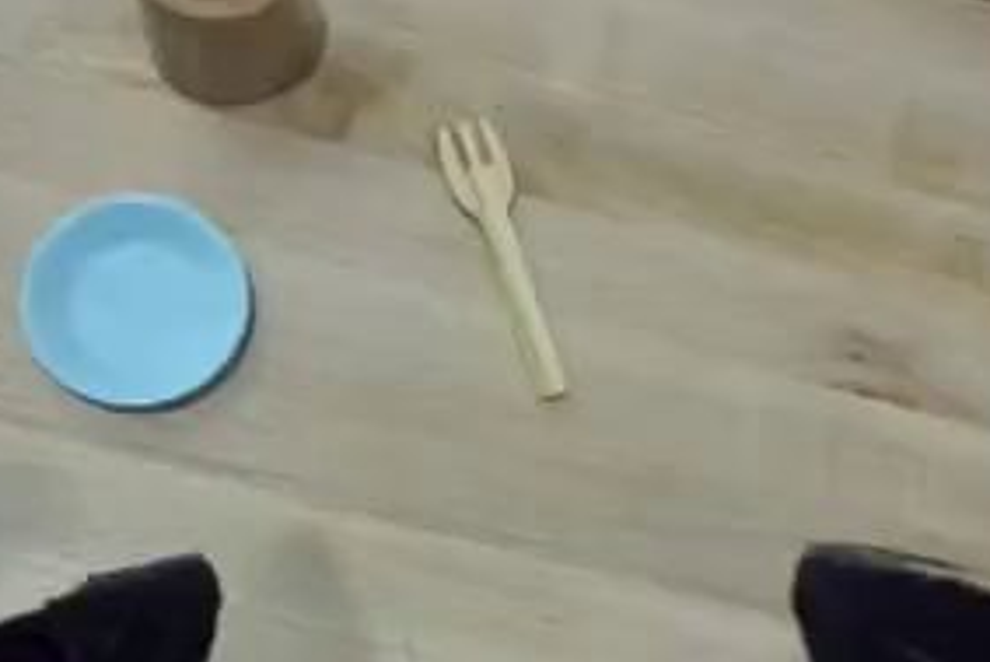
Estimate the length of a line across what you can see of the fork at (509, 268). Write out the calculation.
Real size ≈ 11.5 cm
Opposite edges: (460, 119), (553, 398)
Size in the image = √((553 - 460)² + (398 - 119)²) = 294 px
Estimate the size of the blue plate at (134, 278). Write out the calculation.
Real size ≈ 7.8 cm
Opposite edges: (22, 302), (250, 302)
Size in the image = 250 - 22 = 228 px
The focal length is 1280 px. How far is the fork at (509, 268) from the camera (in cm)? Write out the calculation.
Depth = focal length · real size / size in the image = 1280 · 11.5 / 294 = 50.1 cm
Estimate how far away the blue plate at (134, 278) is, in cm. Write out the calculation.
Depth = focal length · real size / size in the image = 1280 · 7.8 / 228 = 43.8 cm
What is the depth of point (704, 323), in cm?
48.9
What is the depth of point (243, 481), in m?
0.452
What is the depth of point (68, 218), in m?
0.453
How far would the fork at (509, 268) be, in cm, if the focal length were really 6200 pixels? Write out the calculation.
Depth = focal length · real size / size in the image = 6200 · 11.5 / 294 = 242.5 cm
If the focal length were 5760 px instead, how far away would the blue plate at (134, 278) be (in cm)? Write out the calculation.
Depth = focal length · real size / size in the image = 5760 · 7.8 / 228 = 197.1 cm
